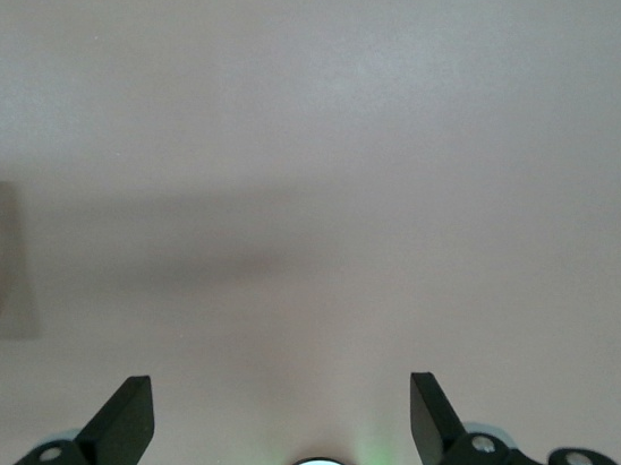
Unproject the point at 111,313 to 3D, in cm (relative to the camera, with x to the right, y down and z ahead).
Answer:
(-30.6, 12.5, 67.5)

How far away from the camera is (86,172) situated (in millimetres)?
623

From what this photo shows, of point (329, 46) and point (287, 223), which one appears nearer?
point (329, 46)

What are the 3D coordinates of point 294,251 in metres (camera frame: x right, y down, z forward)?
(-0.024, 0.028, 0.644)

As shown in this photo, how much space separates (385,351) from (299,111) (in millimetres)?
382

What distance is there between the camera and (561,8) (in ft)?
1.83

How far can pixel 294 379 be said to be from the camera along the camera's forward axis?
2.278 ft

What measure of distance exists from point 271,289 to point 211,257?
0.10 m

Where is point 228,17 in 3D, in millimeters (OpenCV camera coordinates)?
(-108, -284, 569)

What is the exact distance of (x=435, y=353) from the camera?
679 millimetres

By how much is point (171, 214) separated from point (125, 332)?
0.20m

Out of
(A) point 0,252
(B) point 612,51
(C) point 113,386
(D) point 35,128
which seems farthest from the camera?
(C) point 113,386

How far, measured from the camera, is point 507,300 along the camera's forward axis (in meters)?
0.66

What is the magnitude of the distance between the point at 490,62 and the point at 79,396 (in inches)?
31.32

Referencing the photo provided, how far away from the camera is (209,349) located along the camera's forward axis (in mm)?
684

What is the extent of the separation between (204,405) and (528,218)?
57.4cm

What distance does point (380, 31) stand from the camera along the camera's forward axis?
1.867ft

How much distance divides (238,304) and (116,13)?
1.438 feet

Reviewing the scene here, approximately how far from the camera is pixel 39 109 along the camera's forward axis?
60.2 cm

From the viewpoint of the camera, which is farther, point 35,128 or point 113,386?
point 113,386

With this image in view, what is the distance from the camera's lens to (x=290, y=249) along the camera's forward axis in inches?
25.34

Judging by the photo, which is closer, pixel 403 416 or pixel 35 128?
pixel 35 128

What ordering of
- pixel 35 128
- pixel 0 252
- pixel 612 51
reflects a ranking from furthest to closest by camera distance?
pixel 0 252 > pixel 35 128 > pixel 612 51
